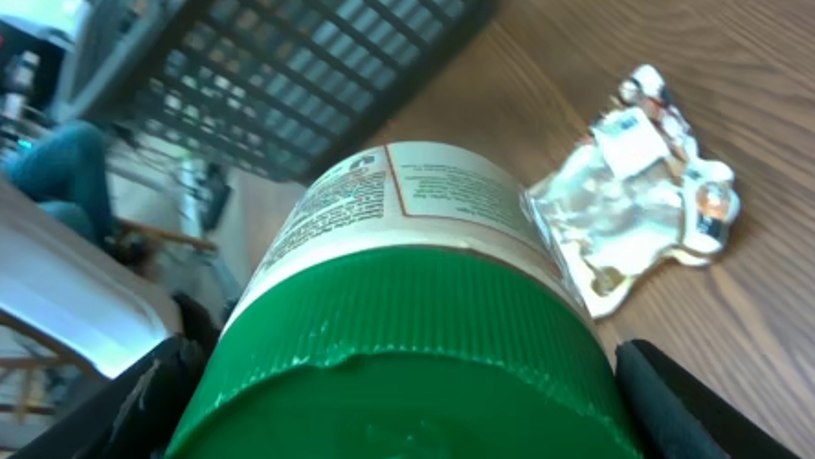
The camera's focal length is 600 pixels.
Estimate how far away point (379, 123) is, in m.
0.696
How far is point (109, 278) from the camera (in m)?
0.442
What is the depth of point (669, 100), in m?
0.434
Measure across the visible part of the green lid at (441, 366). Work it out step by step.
Real span ≈ 5.6 cm
Opposite edges: (208, 366), (608, 366)
Span in pixels = 608 - 208 = 400 px
